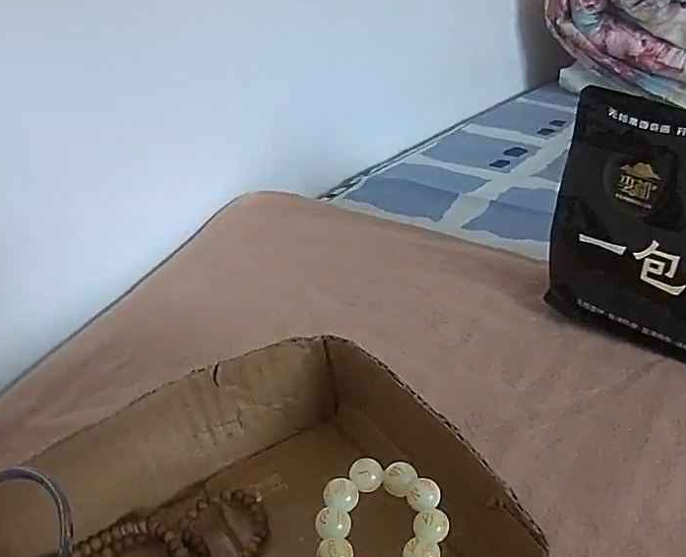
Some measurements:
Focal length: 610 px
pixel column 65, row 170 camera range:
0.42 m
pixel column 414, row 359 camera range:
0.37 m
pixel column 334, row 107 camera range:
0.65 m
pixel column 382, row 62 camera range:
0.69 m
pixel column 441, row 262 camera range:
0.45 m
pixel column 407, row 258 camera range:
0.46 m
